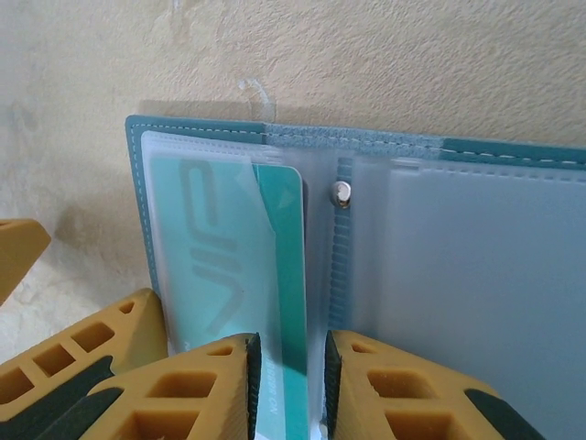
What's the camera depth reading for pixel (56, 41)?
14.4 cm
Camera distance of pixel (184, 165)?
10.0 cm
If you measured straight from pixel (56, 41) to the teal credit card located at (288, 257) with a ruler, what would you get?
13.6 cm
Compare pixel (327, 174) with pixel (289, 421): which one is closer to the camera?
pixel (327, 174)
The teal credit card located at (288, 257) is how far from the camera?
8.8 cm
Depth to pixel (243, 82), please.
9.9 cm
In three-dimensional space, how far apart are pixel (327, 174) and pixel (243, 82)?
3.8 cm
